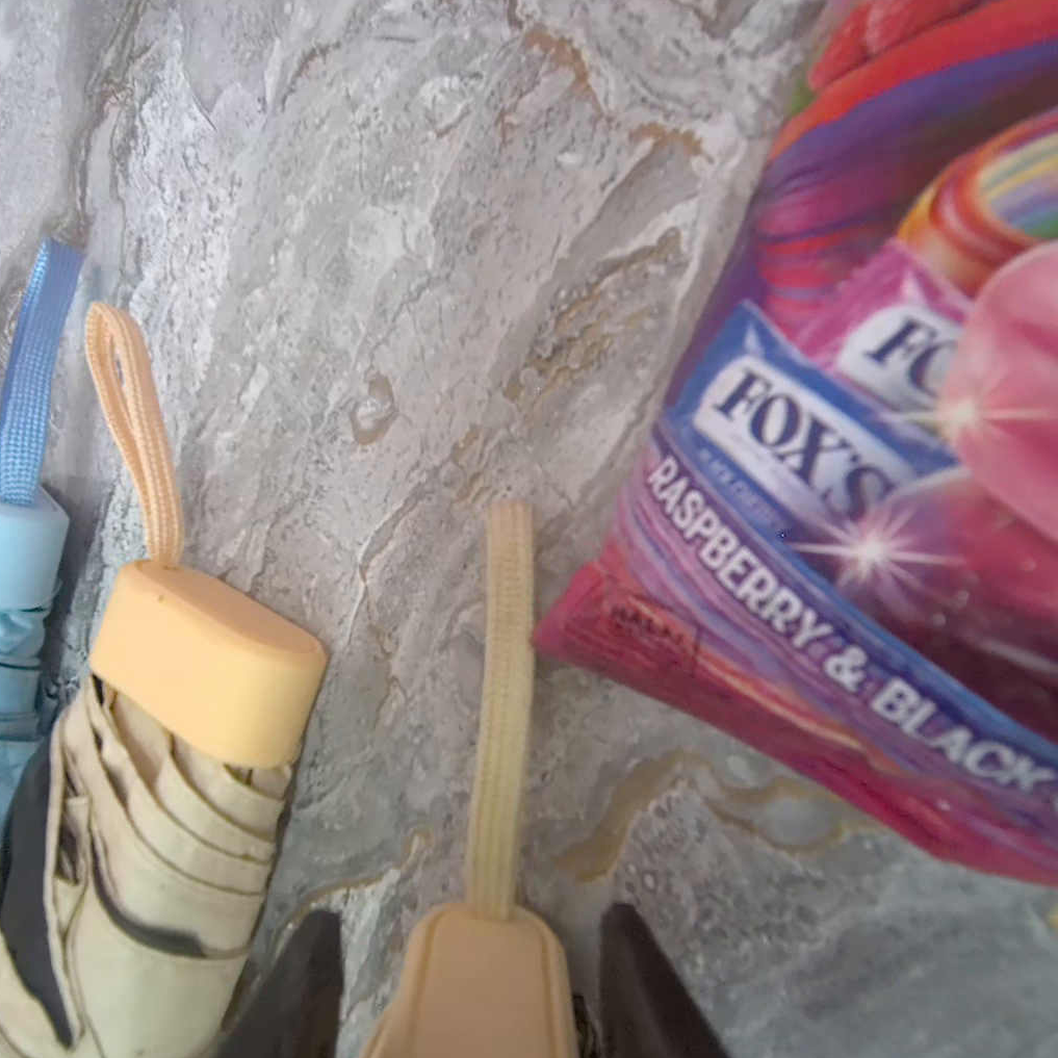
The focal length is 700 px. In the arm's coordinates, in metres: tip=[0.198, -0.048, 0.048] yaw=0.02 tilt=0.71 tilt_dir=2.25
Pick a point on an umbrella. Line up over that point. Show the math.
Umbrella: pixel (108, 945)
Where the gripper would land: (561, 859)
Gap right in the image ≈ -0.075 m
Gap up in the image ≈ -0.016 m
Image right, in the arm's axes = (cos(yaw), sin(yaw)) = (cos(0.02), sin(0.02)) = (1.000, 0.020)
Image up, in the arm's axes = (-sin(yaw), cos(yaw)) = (-0.020, 1.000)
Move = gap right · image right + gap up · image up = -0.075 · (1.000, 0.020) + (-0.016) · (-0.020, 1.000) = (-0.075, -0.018) m
Goal = tip + move = (0.198, -0.048) + (-0.075, -0.018) = (0.123, -0.066) m
Length of the move = √((-0.075)² + (-0.018)²) = 0.077 m
Lined up already (within 0.02 m)? 0.077 ≥ 0.02, so no
